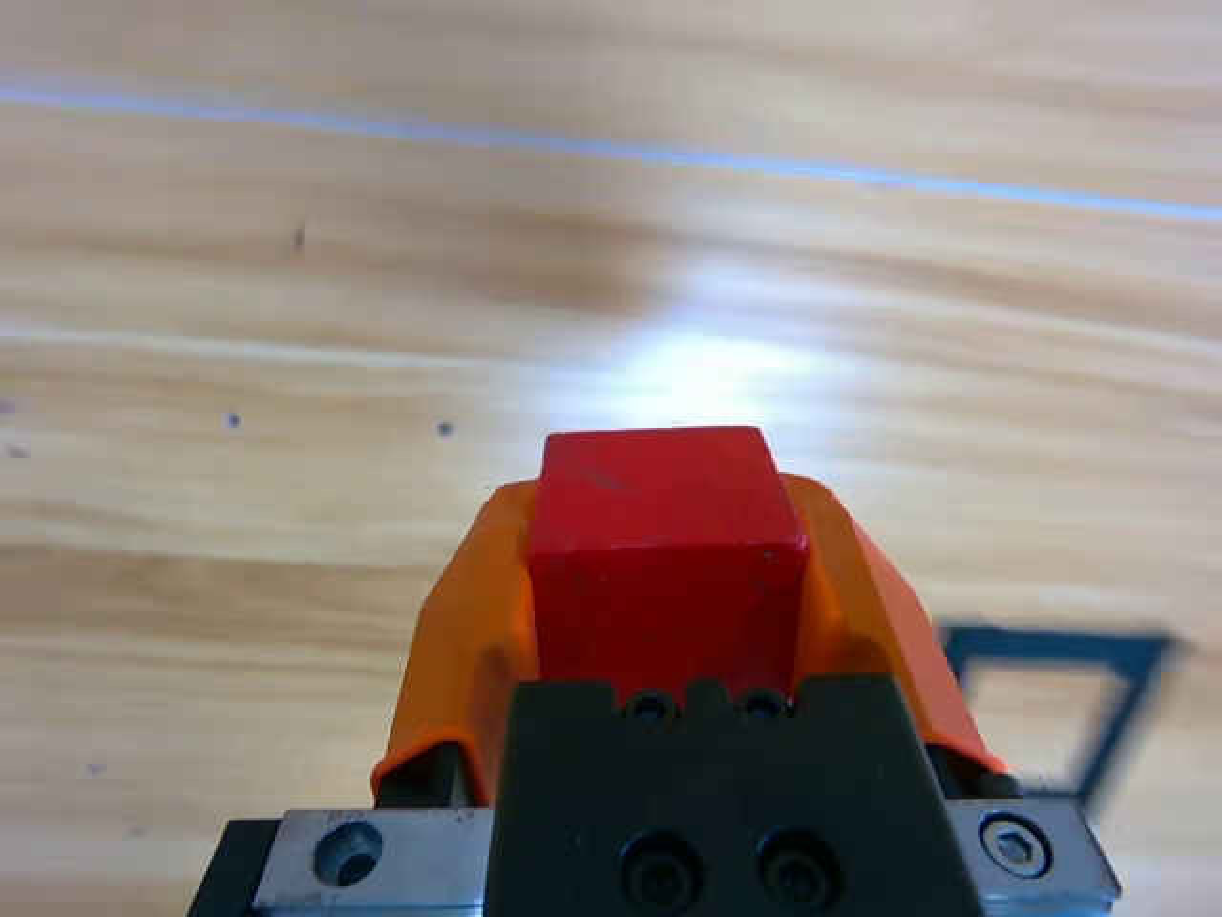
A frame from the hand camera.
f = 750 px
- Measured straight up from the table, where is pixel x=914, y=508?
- It's 0.0 cm up.
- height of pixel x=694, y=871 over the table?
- Its height is 18.9 cm.
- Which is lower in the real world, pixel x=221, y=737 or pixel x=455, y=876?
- It's pixel x=221, y=737.
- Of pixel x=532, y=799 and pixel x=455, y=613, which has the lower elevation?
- Pixel x=455, y=613 is lower.
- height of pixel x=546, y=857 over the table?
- It's 18.8 cm up.
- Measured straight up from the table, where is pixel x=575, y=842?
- Its height is 18.7 cm.
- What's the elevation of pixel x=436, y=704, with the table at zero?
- It's 16.1 cm up.
